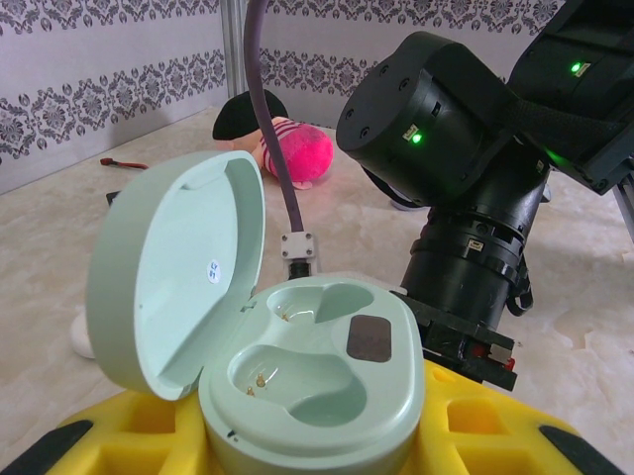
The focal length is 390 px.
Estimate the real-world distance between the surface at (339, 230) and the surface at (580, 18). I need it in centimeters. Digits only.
27.9
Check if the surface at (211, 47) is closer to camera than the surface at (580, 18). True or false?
False.
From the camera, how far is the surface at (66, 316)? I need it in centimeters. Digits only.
31.7
